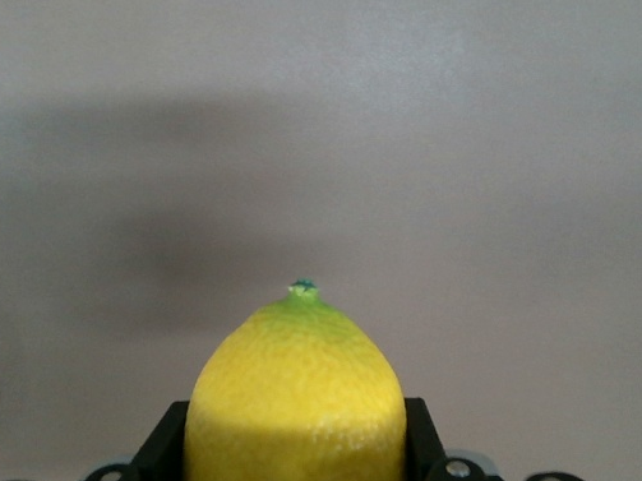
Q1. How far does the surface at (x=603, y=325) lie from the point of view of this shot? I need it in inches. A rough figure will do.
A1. about 16 inches

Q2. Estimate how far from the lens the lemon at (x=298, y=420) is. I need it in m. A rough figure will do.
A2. about 0.11 meters

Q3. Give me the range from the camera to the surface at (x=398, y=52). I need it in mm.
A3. about 329 millimeters

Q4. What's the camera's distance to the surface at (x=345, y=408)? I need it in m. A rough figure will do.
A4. about 0.11 meters

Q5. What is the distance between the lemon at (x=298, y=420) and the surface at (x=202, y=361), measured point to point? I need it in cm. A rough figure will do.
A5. about 29 centimeters

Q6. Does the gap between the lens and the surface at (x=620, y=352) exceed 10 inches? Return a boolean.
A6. true

